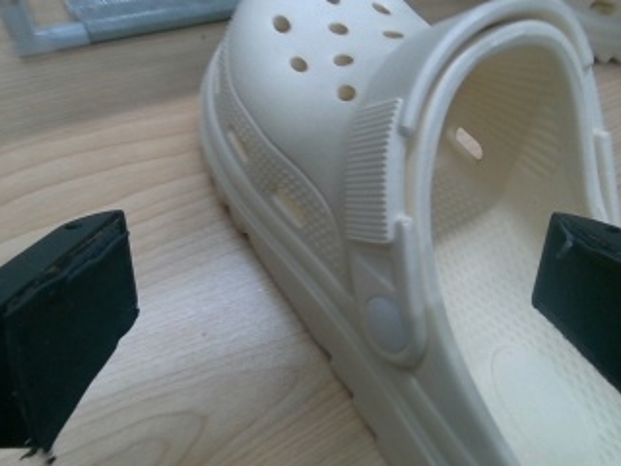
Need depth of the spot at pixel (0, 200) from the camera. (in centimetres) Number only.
17.5
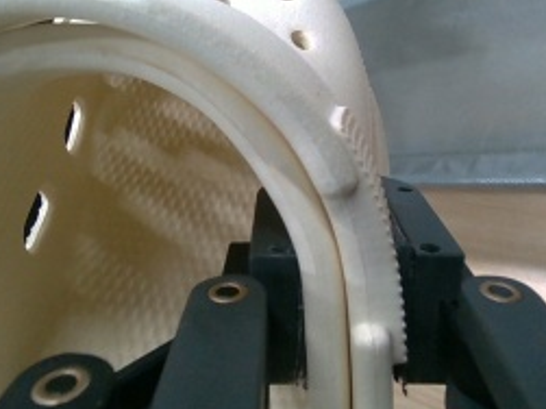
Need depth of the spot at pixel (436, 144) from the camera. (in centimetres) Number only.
36.3
